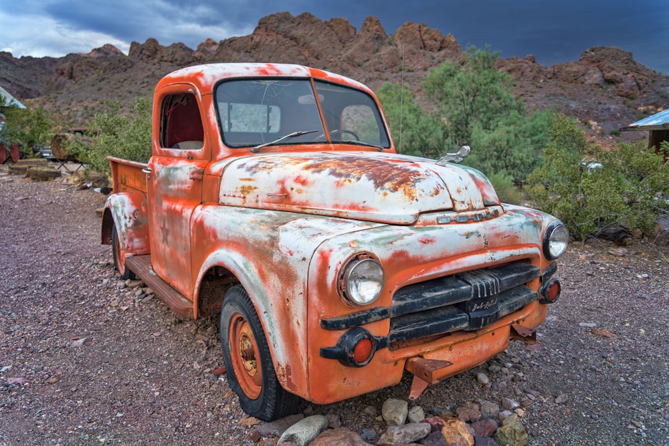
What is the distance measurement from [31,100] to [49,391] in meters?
55.8

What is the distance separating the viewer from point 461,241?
2176mm

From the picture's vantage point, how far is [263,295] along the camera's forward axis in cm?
211

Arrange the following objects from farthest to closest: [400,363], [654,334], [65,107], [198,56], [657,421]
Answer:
[198,56] > [65,107] > [654,334] > [657,421] > [400,363]

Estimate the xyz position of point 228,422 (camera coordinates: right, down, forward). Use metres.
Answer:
(-0.57, 1.08, 2.50)

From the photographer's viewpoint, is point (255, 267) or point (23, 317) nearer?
point (255, 267)

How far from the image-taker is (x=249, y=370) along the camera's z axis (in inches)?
99.0

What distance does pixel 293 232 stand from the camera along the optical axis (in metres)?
2.09

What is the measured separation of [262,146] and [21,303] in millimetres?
2896

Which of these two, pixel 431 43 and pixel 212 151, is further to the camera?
pixel 431 43

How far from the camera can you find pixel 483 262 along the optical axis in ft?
7.34

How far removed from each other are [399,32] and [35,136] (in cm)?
4188

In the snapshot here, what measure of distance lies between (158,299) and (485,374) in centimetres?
292

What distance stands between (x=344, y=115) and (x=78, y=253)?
4103 mm

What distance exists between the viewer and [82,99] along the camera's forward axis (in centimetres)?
4562

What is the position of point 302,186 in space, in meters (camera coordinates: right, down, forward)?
(-0.17, -0.19, 2.45)

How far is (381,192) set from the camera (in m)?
2.24

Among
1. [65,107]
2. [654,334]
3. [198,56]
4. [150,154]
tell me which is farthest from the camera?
[198,56]

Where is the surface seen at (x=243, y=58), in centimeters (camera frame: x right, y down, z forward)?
(-1025, -1848, 5200)

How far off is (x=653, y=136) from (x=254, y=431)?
14024mm

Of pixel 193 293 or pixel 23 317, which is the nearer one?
pixel 193 293

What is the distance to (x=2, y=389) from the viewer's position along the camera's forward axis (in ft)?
9.20

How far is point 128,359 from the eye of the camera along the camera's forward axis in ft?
10.5
